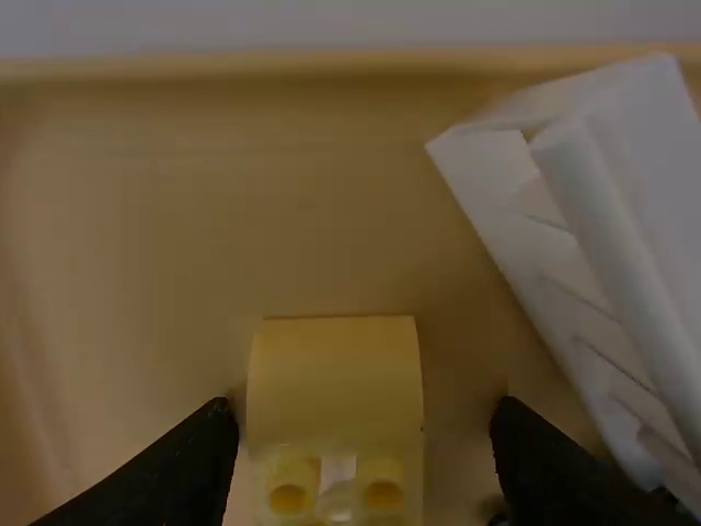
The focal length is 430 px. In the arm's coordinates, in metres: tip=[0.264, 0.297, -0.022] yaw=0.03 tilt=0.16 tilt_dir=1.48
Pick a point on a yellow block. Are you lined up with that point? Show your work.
Yellow block: at (334, 378)
Where the gripper would land: (362, 422)
Gap right in the image ≈ -0.005 m
Gap up in the image ≈ 0.018 m
Image right, in the arm's axes = (cos(yaw), sin(yaw)) = (cos(0.03), sin(0.03)) = (1.000, 0.030)
Image up, in the arm's axes = (-sin(yaw), cos(yaw)) = (-0.030, 1.000)
Move = gap right * image right + gap up * image up = -0.005 * (1.000, 0.030) + 0.018 * (-0.030, 1.000) = (-0.006, 0.018) m
Goal = tip + move = (0.264, 0.297) + (-0.006, 0.018) = (0.258, 0.315) m
Length of the move = sqrt((-0.006)^2 + 0.018^2) = 0.019 m
Lined up (within 0.02 m)? 0.019 < 0.02, so yes
